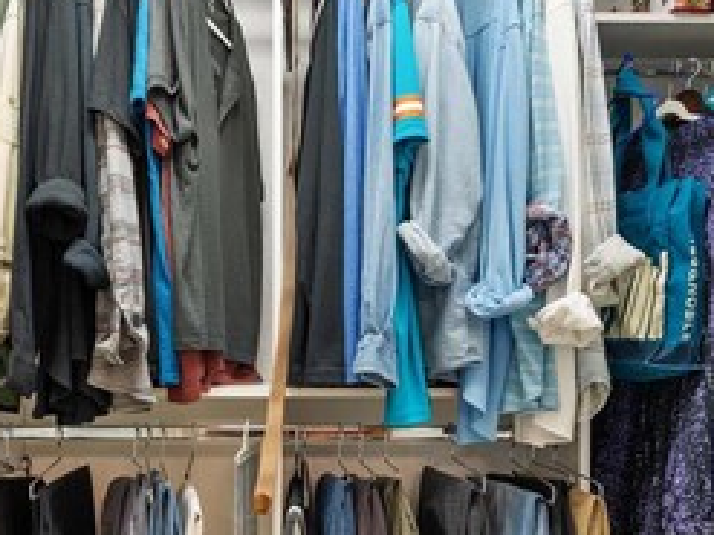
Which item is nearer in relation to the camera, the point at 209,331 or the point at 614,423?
the point at 209,331

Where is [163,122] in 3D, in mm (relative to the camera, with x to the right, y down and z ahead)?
(-357, -257, 1416)

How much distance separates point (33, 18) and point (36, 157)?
28 cm

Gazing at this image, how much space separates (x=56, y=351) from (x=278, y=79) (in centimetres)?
71

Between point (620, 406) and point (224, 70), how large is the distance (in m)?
1.10

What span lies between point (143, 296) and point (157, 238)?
0.12 m

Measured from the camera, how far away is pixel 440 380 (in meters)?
1.58

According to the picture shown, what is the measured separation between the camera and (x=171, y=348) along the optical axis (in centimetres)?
141

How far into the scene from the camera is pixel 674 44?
2043 mm

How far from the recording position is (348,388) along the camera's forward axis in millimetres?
1615

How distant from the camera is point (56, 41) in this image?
1.46 metres

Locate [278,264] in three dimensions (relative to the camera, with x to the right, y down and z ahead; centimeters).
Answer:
(-17, 0, 160)

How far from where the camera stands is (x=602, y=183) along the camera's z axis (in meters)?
1.61

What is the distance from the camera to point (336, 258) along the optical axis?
150 cm

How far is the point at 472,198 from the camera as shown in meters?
1.52

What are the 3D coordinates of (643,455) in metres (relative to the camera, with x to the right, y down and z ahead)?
(0.60, 0.41, 1.69)

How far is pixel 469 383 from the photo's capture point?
1.50 meters

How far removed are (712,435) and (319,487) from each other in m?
0.78

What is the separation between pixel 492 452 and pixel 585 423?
1.26ft
